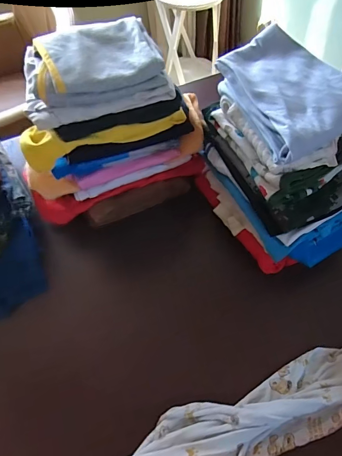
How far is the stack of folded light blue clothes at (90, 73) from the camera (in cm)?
57.3
